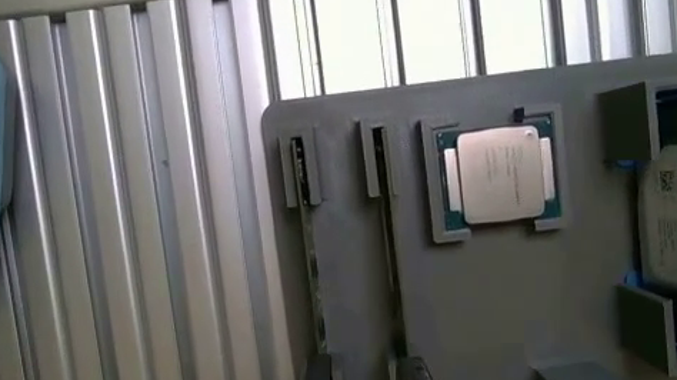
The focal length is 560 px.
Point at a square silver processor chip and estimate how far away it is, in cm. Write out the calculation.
Position in the image: (504, 170)
Opposite edges: (458, 179), (552, 169)
Span in pixels = √((552 − 458)² + (179 − 169)²) = 95 px
Real span ≈ 4.3 cm
Distance = focal length × real span / span in pixels = 560 × 4.3 / 95 = 25.3 cm
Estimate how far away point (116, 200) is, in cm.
28.0
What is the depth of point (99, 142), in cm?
27.9
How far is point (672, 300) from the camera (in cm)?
24.5
